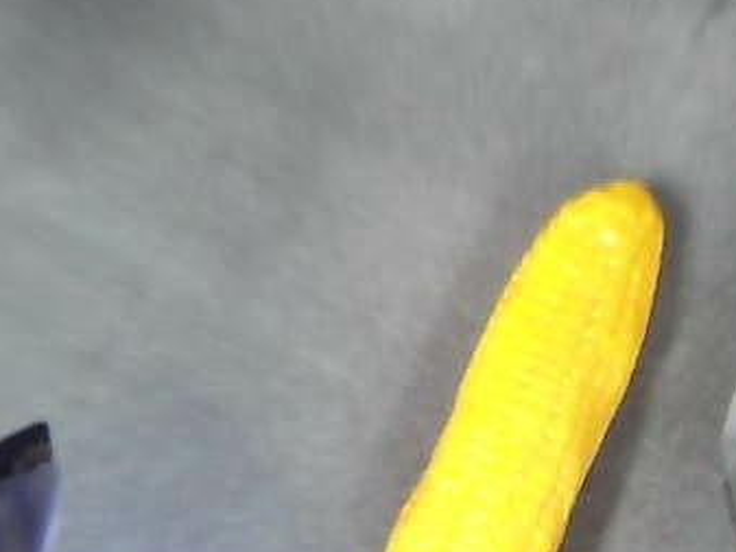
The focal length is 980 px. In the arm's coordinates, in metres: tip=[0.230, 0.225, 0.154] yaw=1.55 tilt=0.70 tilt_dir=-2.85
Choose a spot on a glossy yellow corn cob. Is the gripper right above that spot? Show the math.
Glossy yellow corn cob: at (477, 537)
Where the gripper would land: (525, 505)
Error right in the image ≈ -0.007 m
Error up in the image ≈ -0.010 m
Image right, in the arm's axes = (cos(yaw), sin(yaw)) = (cos(1.55), sin(1.55)) = (0.021, 1.000)
Image up, in the arm's axes = (-sin(yaw), cos(yaw)) = (-1.000, 0.021)
Move = error right × image right + error up × image up = -0.007 × (0.021, 1.000) + (-0.010) × (-1.000, 0.021) = (0.010, -0.007) m
New position = tip + move = (0.230, 0.225) + (0.010, -0.007) = (0.240, 0.218) m
Distance to move = √(0.010² + (-0.007)²) = 0.012 m
Lined up (within 0.02 m)? 0.012 < 0.02, so yes
